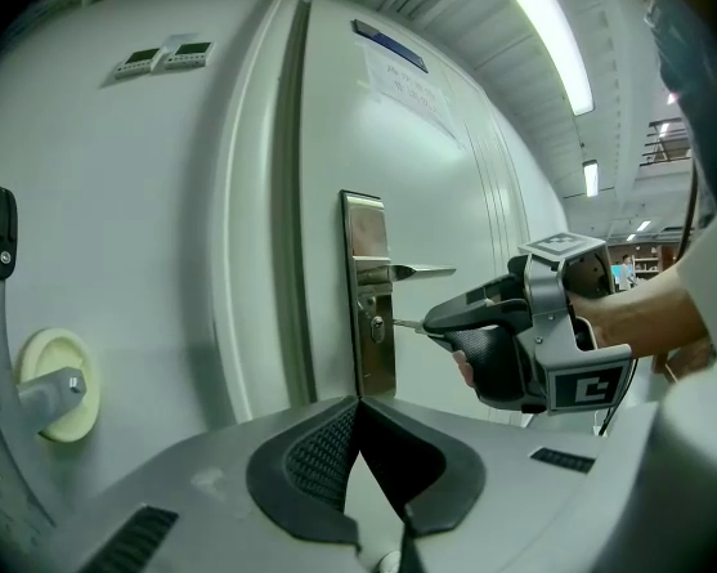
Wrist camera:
> Measure the lock plate seen at (368,295) to the spot at (417,253), straight line. Use inches.
5 inches.
> I'd like the distance from the camera to the spot at (422,312). Use inches.
13 inches.
> Tell me the distance from the viewpoint to the lock plate seen at (368,295). Use inches.
11 inches.
> camera distance: the spot at (419,295) less than the spot at (273,399)?
No.
> Next: the spot at (417,253) or the spot at (363,347), which is closer to the camera?
The spot at (363,347).
> Tell me the distance between the spot at (363,347) and the spot at (419,295). Use inches.
5 inches.
> How far would I have to move to get from the spot at (273,399) to the spot at (273,273) in a straight line (inches)?
6 inches.
> I'm trying to figure out how much farther back the spot at (449,269) is than the spot at (273,273). Any idea (inches)?
2 inches.
